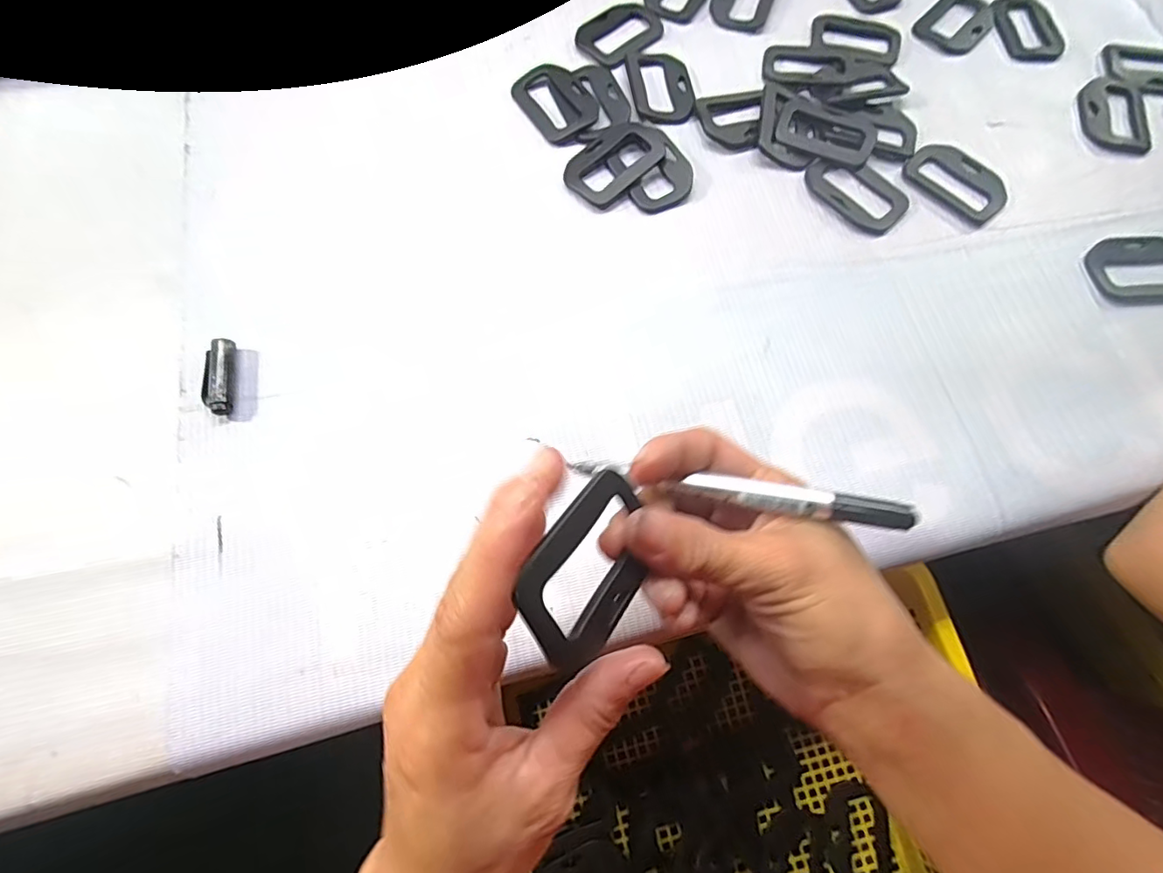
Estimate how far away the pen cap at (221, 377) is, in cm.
28.1
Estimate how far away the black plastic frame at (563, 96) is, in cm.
35.2
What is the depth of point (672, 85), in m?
0.357
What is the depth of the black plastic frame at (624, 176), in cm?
33.4
